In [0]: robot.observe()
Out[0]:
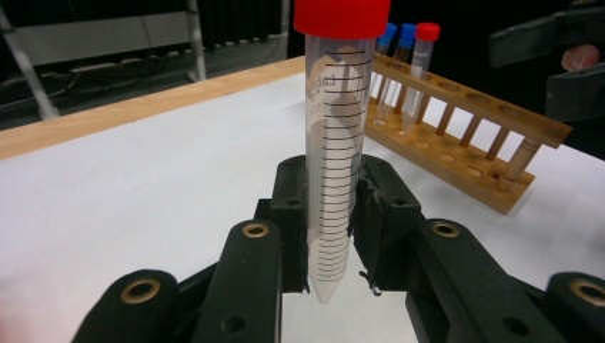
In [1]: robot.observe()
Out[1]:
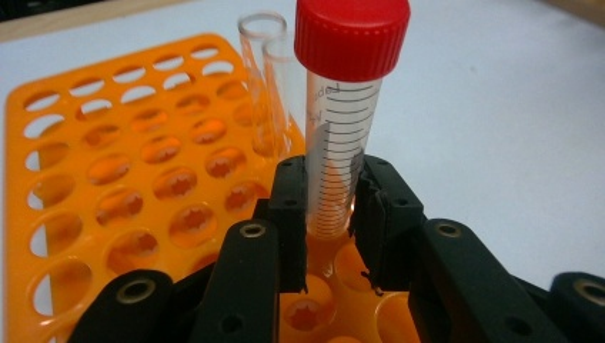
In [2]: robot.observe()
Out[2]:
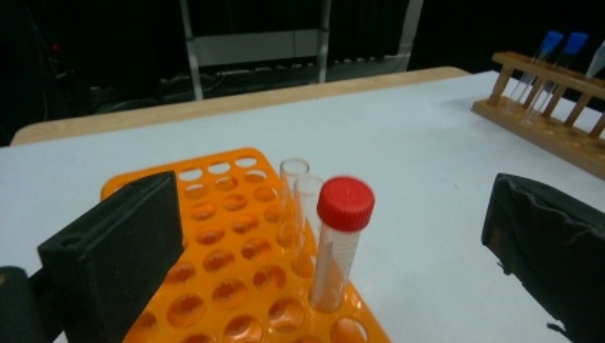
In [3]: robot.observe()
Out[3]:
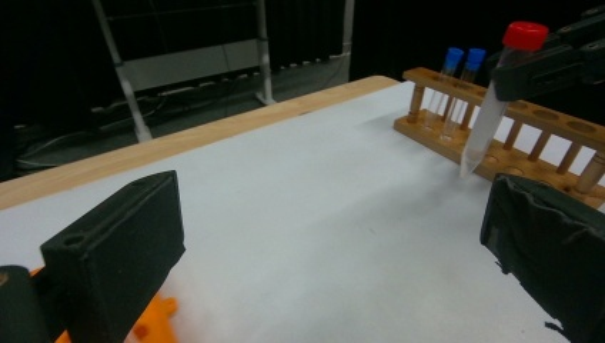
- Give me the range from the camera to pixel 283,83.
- About 2257 millimetres.
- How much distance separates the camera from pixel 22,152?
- About 1548 millimetres.
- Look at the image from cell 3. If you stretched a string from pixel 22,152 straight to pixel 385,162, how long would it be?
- About 1911 millimetres.
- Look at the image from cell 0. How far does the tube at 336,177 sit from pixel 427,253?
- About 27 millimetres.
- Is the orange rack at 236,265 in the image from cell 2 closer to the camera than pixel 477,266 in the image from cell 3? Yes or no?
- Yes.
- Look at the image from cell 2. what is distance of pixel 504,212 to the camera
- About 79 millimetres.
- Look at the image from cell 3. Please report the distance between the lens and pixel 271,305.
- About 238 millimetres.
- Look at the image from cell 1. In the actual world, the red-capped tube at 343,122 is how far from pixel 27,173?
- About 145 millimetres.
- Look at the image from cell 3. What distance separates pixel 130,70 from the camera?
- About 1495 millimetres.
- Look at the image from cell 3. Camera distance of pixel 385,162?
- About 388 millimetres.
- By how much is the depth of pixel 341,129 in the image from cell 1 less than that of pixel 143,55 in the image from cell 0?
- 1895 millimetres.
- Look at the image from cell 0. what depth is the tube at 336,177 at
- About 78 millimetres.
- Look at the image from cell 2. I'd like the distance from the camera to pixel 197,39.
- About 1571 millimetres.
